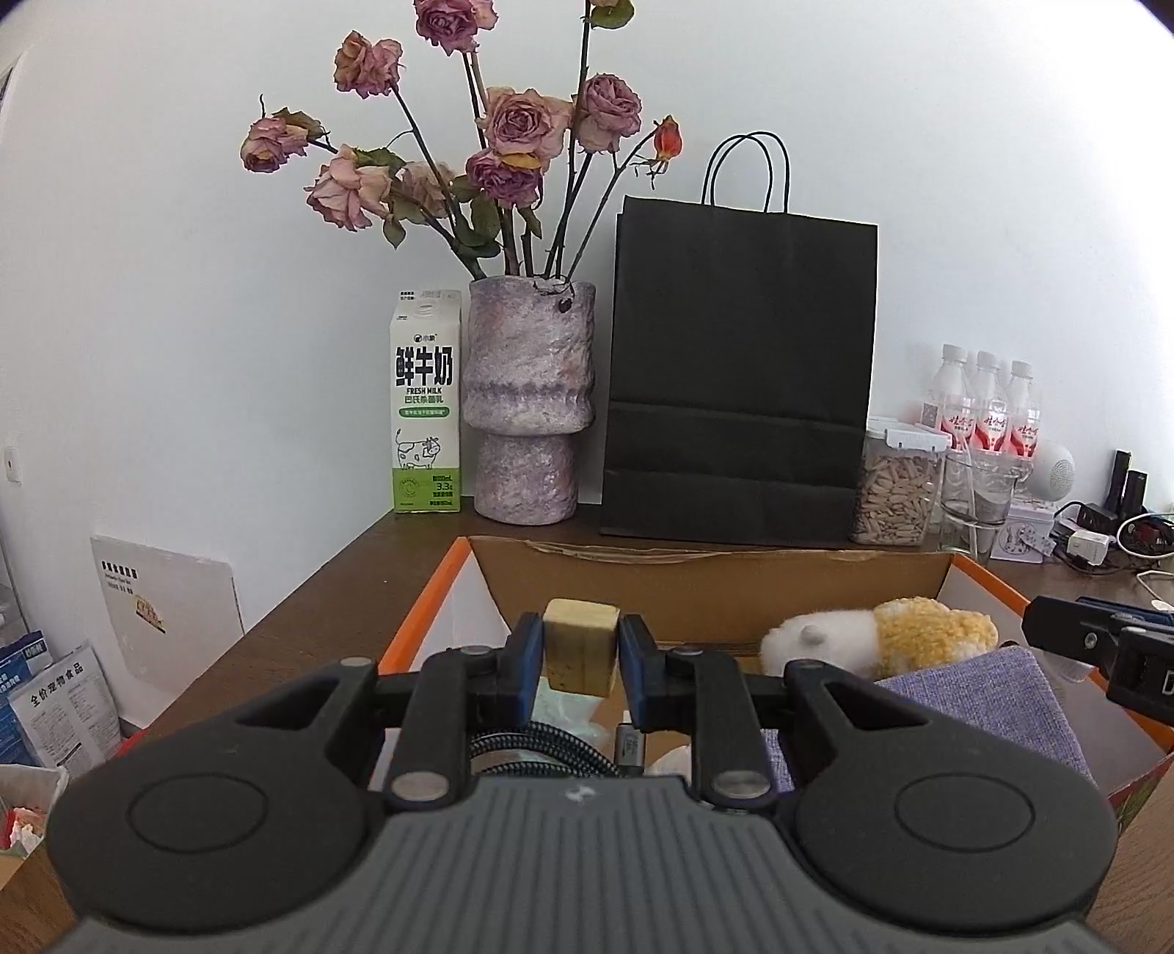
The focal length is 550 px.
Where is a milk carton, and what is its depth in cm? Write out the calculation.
Location: (428, 401)
Endpoints: (425, 290), (425, 512)
Apparent span = 512 − 290 = 222 px
Physical span ≈ 23.4 cm
Distance = focal length × physical span ÷ apparent span = 550 × 23.4 ÷ 222 = 58.0 cm
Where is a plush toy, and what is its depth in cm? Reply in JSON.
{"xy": [881, 635], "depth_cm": 25.6}
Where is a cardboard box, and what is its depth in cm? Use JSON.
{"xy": [705, 580], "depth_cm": 32.0}
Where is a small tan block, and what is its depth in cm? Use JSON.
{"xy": [580, 644], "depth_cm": 14.0}
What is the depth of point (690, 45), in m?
0.481
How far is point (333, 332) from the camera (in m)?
0.620
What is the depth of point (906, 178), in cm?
50.1
